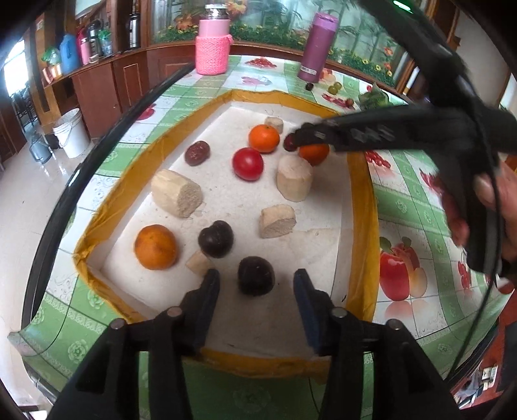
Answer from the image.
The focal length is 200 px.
Sliding the purple bottle at (x=311, y=70) over to the orange fruit at (x=155, y=242) would move it in the image in this vertical direction: down.
Toward the red fruit at (x=246, y=161), the orange fruit at (x=155, y=242) needs a camera-frame move of 5.6 cm right, 6.9 cm up and 5.9 cm forward.
Against the orange fruit at (x=155, y=242), in depth from the camera, the purple bottle at (x=311, y=70) is farther.
With the purple bottle at (x=311, y=70) as the reference, the orange fruit at (x=155, y=242) lies to the left in the picture.
